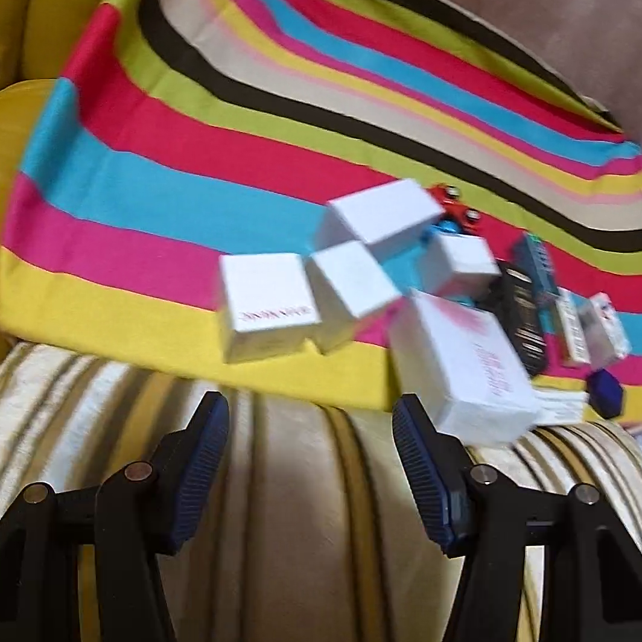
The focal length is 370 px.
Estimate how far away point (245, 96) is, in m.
0.32
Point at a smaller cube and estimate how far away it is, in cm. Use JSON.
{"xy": [352, 289], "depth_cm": 18.2}
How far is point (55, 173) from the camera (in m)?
0.19
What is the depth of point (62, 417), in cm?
11.8
